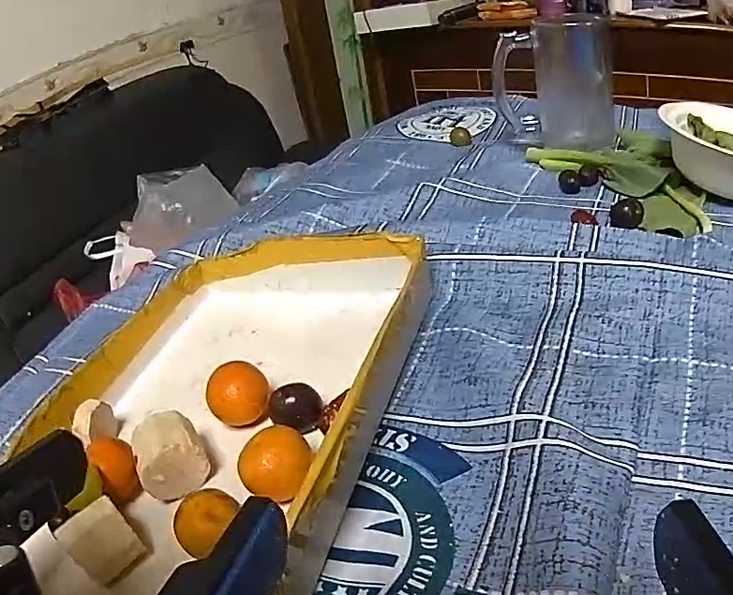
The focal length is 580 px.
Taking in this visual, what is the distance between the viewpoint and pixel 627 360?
283 millimetres

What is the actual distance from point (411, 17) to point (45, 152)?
85.2 centimetres

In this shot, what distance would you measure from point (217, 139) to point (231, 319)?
1.052 meters

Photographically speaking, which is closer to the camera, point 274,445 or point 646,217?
point 274,445

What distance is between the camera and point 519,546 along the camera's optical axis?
7.94 inches

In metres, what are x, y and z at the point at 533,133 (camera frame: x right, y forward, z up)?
(0.188, 0.632, 0.194)

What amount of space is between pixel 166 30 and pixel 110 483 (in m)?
1.503

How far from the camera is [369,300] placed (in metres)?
0.382

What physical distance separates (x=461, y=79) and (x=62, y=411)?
1206 millimetres

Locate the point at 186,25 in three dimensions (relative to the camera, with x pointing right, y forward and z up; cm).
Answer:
(-54.2, 147.8, 78.1)

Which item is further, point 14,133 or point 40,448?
point 14,133

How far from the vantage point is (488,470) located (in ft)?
0.798

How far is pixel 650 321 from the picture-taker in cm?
30.6

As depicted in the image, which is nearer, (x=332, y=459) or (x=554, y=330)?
(x=332, y=459)

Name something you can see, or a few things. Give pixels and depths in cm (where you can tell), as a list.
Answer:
- tray [408, 303]: 31.3 cm
- glass mug [572, 92]

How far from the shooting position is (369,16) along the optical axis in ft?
4.217

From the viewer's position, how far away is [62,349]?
41.1 centimetres

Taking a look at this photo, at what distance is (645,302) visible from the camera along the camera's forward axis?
31.2 centimetres
